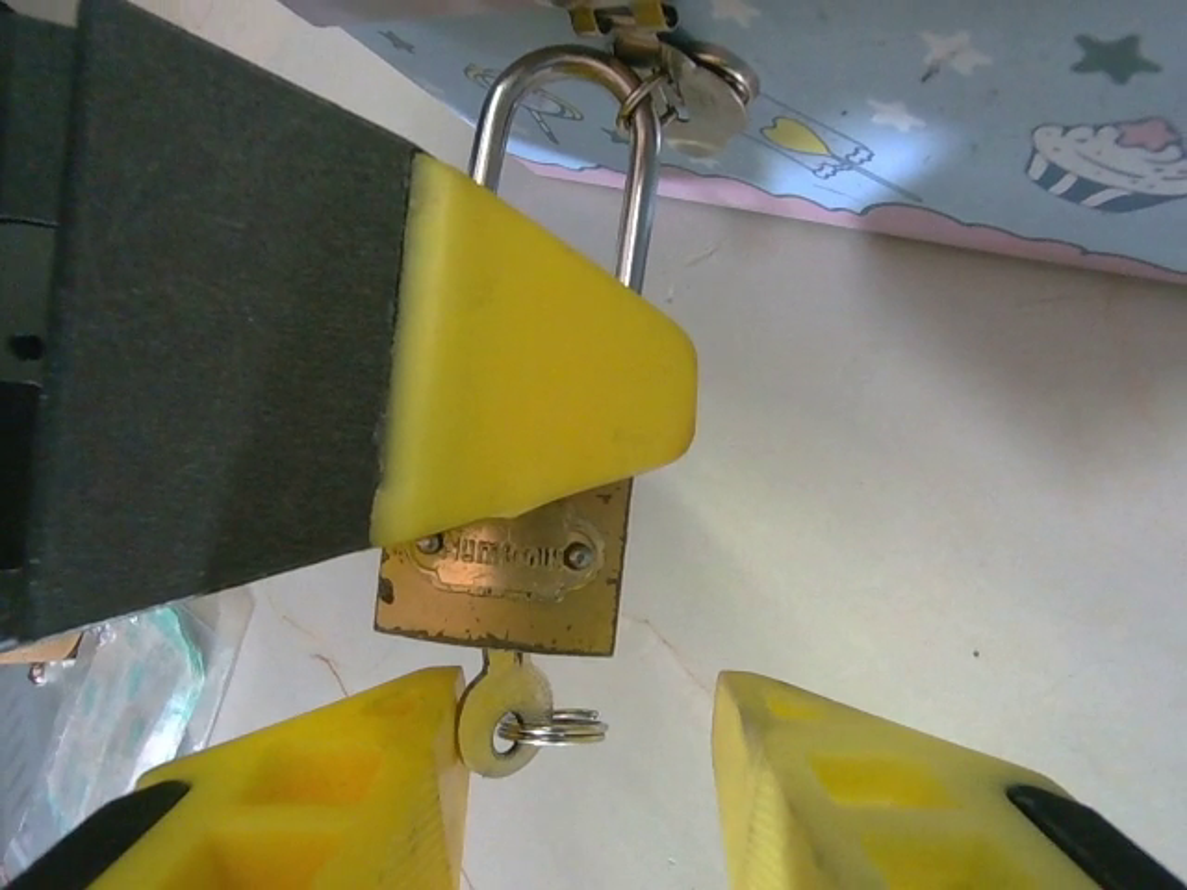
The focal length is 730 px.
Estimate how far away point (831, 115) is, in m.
0.089
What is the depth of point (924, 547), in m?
0.108
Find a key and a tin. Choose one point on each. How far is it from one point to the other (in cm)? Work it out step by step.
Key: pixel (503, 712), depth ~ 8.8 cm
Tin: pixel (928, 130), depth ~ 8.4 cm
Gap in the image plane ~ 8.5 cm
Depth gap = 8.8 - 8.4 = 0.4 cm
Distance = sqrt(gap in the image plane**2 + depth gap**2) = sqrt(8.5**2 + 0.4**2) = 8.5 cm
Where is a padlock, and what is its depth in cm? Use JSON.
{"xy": [497, 573], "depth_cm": 8.6}
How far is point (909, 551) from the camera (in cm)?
10.9
